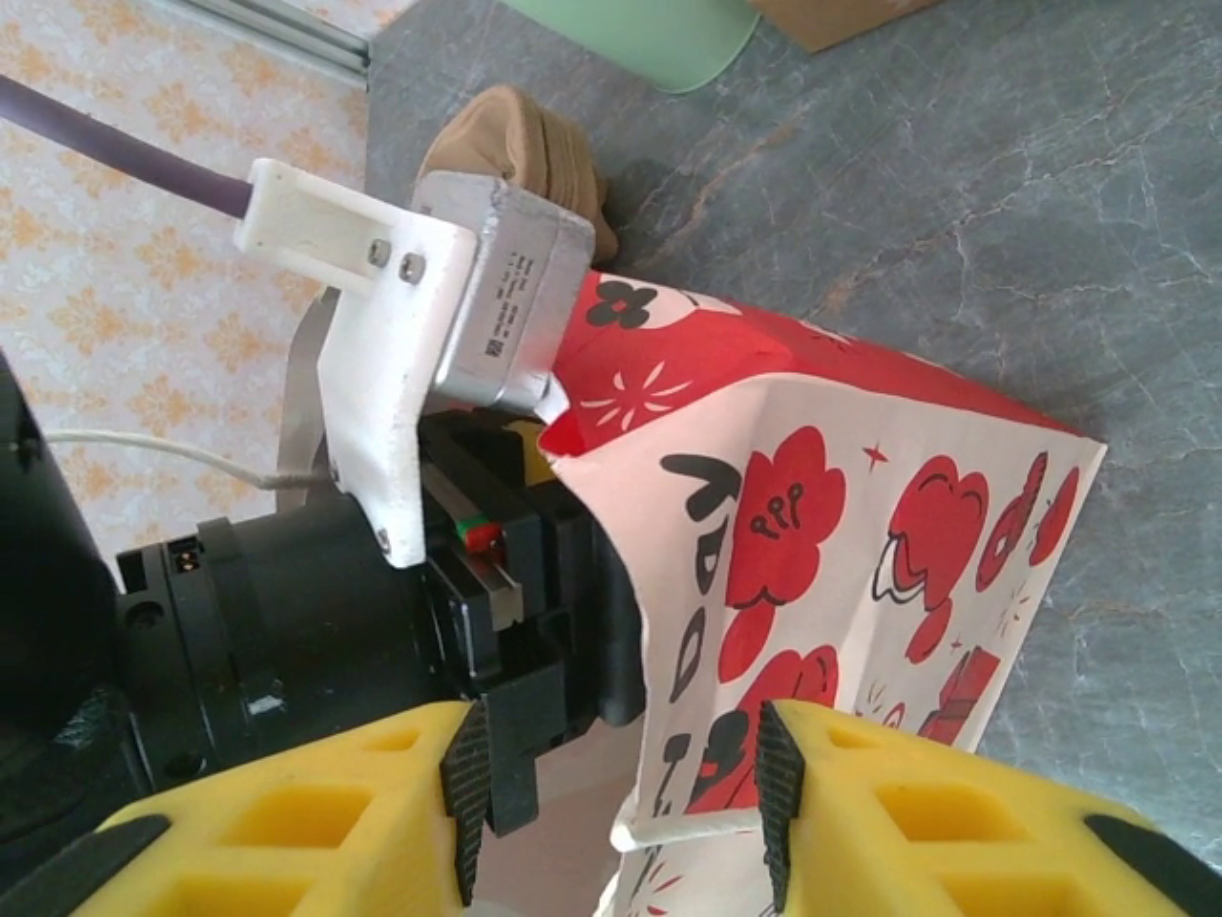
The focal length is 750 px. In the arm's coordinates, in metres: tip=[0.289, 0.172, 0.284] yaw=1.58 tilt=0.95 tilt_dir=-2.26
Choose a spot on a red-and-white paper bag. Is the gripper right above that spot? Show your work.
Red-and-white paper bag: at (841, 537)
Going straight down, the gripper lands at: (1146, 592)
Gap right in the picture ≈ -0.023 m
Gap up in the picture ≈ 0.022 m
Picture right, in the arm's axes = (cos(yaw), sin(yaw)) = (cos(1.58), sin(1.58)) = (-0.009, 1.000)
Picture up, in the arm's axes = (-sin(yaw), cos(yaw)) = (-1.000, -0.009)
Move = gap right × picture right + gap up × picture up = -0.023 × (-0.009, 1.000) + 0.022 × (-1.000, -0.009) = (-0.022, -0.023) m
New position = tip + move = (0.289, 0.172) + (-0.022, -0.023) = (0.267, 0.149) m
Distance to move = √((-0.022)² + (-0.023)²) = 0.032 m
Lined up (within 0.02 m)? 0.032 ≥ 0.02, so no
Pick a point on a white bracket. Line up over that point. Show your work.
White bracket: at (373, 325)
Going straight down, the gripper lands at: (1146, 592)
Gap right in the picture ≈ -0.073 m
Gap up in the picture ≈ 0.067 m
Picture right, in the arm's axes = (cos(yaw), sin(yaw)) = (cos(1.58), sin(1.58)) = (-0.009, 1.000)
Picture up, in the arm's axes = (-sin(yaw), cos(yaw)) = (-1.000, -0.009)
Move = gap right × picture right + gap up × picture up = -0.073 × (-0.009, 1.000) + 0.067 × (-1.000, -0.009) = (-0.066, -0.074) m
New position = tip + move = (0.289, 0.172) + (-0.066, -0.074) = (0.223, 0.098) m
Distance to move = √((-0.066)² + (-0.074)²) = 0.099 m
Lined up before the move (within 0.02 m)? 0.099 ≥ 0.02, so no
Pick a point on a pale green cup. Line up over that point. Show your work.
Pale green cup: at (650, 29)
Going straight down, the gripper lands at: (1146, 592)
Gap right in the picture ≈ -0.190 m
Gap up in the picture ≈ 0.288 m
Picture right, in the arm's axes = (cos(yaw), sin(yaw)) = (cos(1.58), sin(1.58)) = (-0.009, 1.000)
Picture up, in the arm's axes = (-sin(yaw), cos(yaw)) = (-1.000, -0.009)
Move = gap right × picture right + gap up × picture up = -0.190 × (-0.009, 1.000) + 0.288 × (-1.000, -0.009) = (-0.286, -0.193) m
New position = tip + move = (0.289, 0.172) + (-0.286, -0.193) = (0.003, -0.021) m
Distance to move = √((-0.286)² + (-0.193)²) = 0.345 m
Lined up before the move (within 0.02 m)? 0.345 ≥ 0.02, so no
